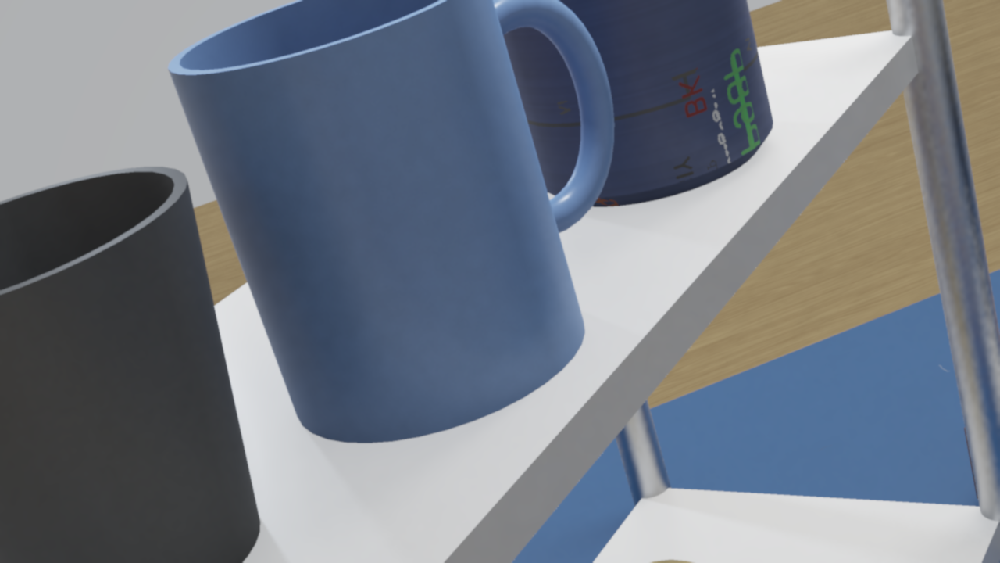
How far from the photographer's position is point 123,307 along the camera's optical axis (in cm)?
29.8

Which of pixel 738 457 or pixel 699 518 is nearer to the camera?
pixel 699 518

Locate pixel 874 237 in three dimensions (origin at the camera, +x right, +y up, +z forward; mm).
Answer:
(816, 96, 3196)

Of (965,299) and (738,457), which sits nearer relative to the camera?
(965,299)

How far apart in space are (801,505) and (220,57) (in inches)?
16.58

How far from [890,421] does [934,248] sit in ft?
0.650

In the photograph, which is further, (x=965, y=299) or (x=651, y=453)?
(x=651, y=453)

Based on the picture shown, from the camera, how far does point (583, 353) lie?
39.1 cm

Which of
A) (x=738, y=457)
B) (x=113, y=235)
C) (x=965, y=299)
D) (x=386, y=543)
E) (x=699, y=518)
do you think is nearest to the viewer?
(x=386, y=543)

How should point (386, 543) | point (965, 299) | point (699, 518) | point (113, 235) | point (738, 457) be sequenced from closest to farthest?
point (386, 543) → point (113, 235) → point (965, 299) → point (699, 518) → point (738, 457)

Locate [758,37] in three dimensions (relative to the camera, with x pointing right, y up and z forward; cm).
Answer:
(87.9, 82.8, 499.6)

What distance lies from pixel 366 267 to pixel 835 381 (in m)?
0.546

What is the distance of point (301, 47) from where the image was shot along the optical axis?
0.415 meters

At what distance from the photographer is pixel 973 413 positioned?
640mm

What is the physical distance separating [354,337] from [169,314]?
0.065 metres

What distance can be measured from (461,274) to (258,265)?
5.3 centimetres

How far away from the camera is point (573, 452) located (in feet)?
1.180

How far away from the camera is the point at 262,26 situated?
1.338ft

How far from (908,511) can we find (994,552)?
0.045 meters

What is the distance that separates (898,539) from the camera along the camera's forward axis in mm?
666

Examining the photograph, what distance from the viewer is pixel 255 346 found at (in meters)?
0.465

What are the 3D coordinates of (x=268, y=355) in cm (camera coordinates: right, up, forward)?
(-7.2, -2.3, 45.4)

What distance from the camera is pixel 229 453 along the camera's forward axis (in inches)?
13.10
